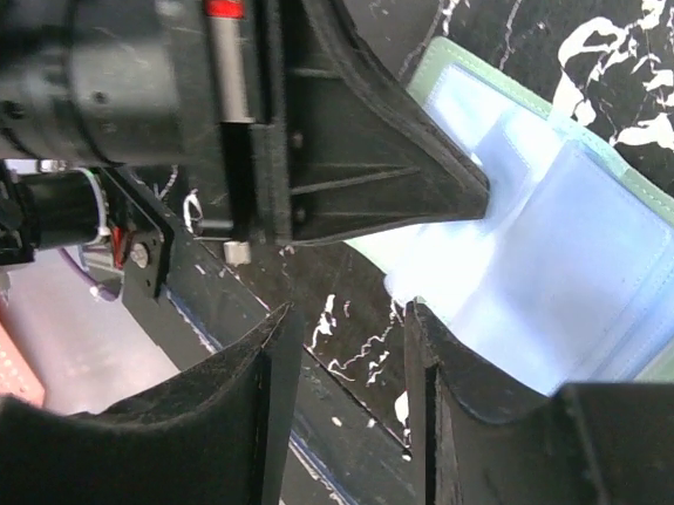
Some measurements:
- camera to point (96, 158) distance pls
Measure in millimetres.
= 167
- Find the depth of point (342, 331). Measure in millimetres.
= 283
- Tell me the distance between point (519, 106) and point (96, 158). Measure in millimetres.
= 150
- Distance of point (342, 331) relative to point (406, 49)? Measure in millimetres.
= 149
